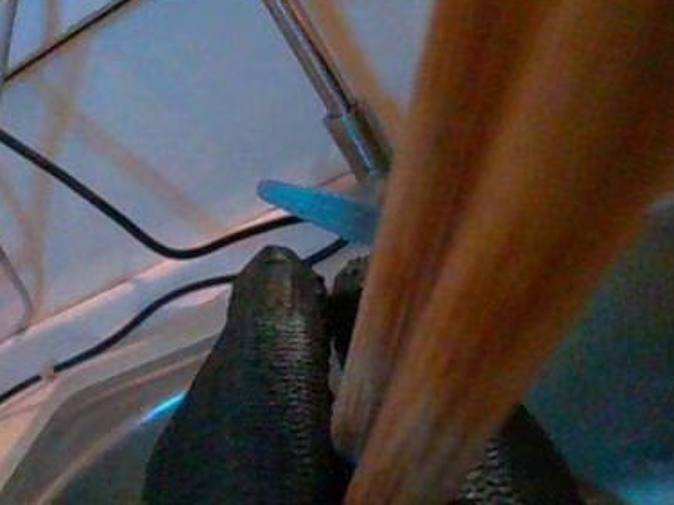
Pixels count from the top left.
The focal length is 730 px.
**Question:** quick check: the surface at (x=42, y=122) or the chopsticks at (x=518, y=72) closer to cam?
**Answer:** the chopsticks at (x=518, y=72)

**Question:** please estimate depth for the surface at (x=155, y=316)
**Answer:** ~50.4 cm

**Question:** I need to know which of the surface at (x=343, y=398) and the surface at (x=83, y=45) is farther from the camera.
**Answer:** the surface at (x=83, y=45)

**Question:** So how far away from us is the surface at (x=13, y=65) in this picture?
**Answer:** ~41.3 cm

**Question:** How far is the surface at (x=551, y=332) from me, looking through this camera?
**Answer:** ~6.2 cm

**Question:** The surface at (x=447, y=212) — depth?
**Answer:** ~6.2 cm

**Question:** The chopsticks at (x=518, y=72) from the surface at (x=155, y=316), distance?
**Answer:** ~47.6 cm

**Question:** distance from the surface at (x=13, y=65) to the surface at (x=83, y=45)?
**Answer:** ~4.5 cm

